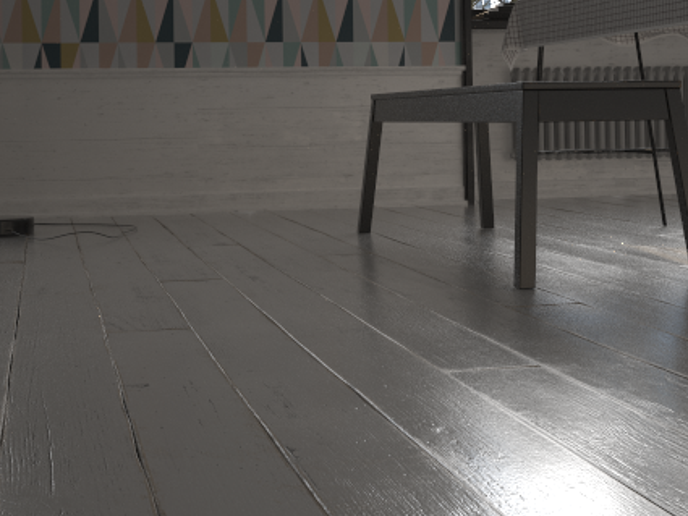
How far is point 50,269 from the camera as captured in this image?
3.83 metres

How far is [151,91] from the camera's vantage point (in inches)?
230

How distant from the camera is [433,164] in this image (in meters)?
6.11

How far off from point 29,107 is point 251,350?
357 centimetres

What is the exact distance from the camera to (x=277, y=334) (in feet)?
8.58

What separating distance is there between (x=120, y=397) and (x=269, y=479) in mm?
529

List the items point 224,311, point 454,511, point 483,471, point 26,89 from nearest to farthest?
1. point 454,511
2. point 483,471
3. point 224,311
4. point 26,89

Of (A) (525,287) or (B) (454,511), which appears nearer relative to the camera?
(B) (454,511)

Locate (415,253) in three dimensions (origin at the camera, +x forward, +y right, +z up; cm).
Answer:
(403, 20, 2)

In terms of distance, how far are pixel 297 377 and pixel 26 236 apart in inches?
108

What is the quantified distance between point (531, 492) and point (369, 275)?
6.61 feet

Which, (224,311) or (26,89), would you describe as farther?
(26,89)

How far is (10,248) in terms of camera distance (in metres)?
4.45

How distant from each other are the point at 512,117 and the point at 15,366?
1.39 m

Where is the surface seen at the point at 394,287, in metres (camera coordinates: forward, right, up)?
(3.25, 0.11, -0.06)

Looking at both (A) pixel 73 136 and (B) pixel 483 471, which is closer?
(B) pixel 483 471

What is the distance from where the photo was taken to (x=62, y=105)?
5.78 m

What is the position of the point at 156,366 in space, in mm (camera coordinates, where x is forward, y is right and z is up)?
(2289, -292, -166)

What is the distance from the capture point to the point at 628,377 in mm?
2098

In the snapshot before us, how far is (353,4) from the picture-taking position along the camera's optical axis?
5.98m

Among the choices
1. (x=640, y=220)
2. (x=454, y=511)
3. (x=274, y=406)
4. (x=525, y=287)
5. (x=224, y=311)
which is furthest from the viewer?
(x=640, y=220)

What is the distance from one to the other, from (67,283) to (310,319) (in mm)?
911

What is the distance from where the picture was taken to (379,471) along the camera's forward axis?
1.59 metres
